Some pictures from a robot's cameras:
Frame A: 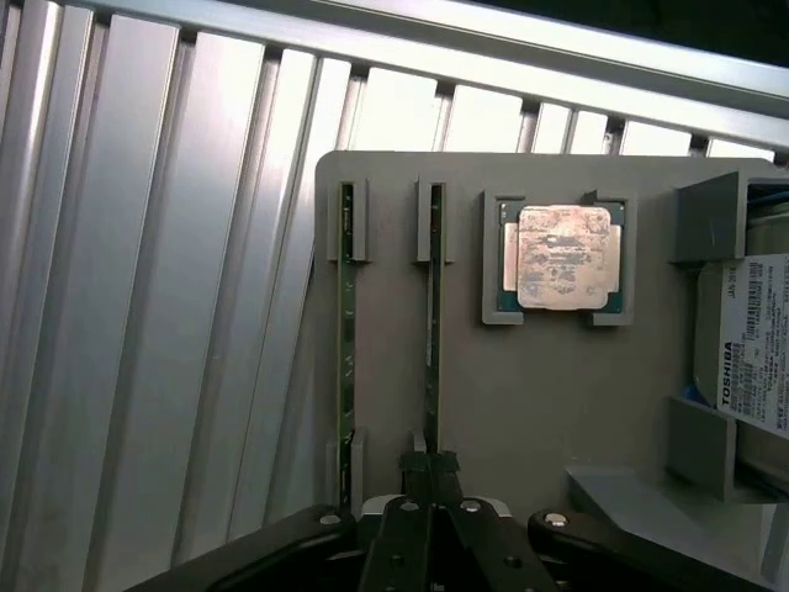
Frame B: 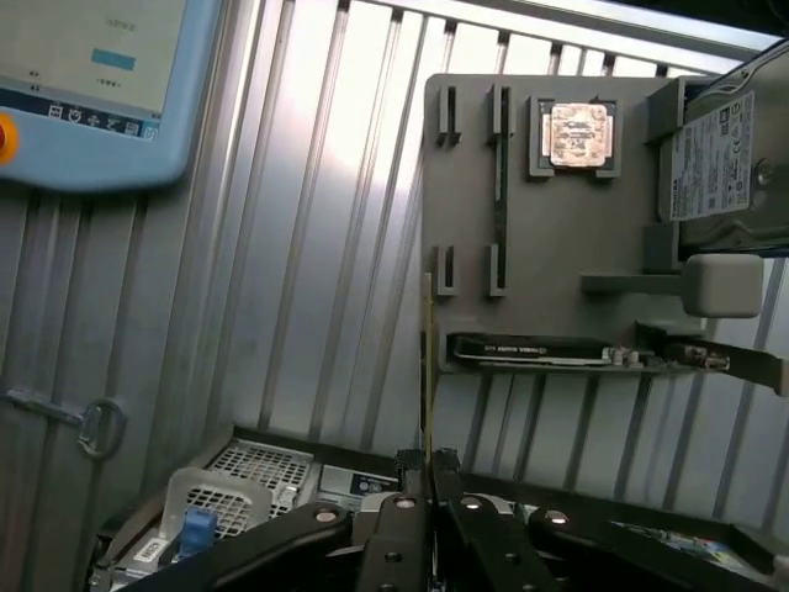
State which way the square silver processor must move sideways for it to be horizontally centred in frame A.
Left
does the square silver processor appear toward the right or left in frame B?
Right
